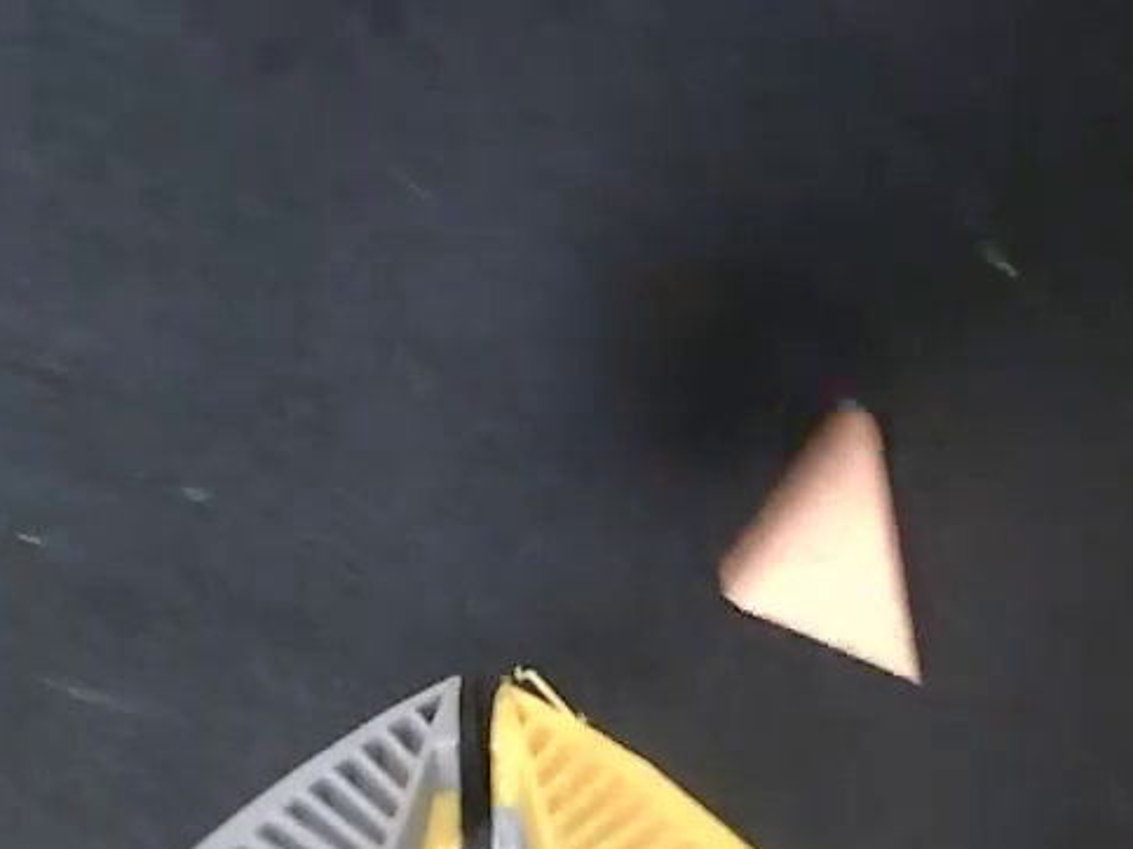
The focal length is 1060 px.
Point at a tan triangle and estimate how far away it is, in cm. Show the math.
Location: (815, 568)
Endpoints: (722, 569), (896, 540)
Span in the image = sqrt((896 - 722)**2 + (569 - 540)**2) = 176 px
Real span ~ 2.6 cm
Depth = focal length * real span / span in the image = 1060 * 2.6 / 176 = 15.7 cm
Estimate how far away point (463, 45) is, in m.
0.12
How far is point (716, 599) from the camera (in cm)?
16.9
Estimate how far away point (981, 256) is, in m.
0.14
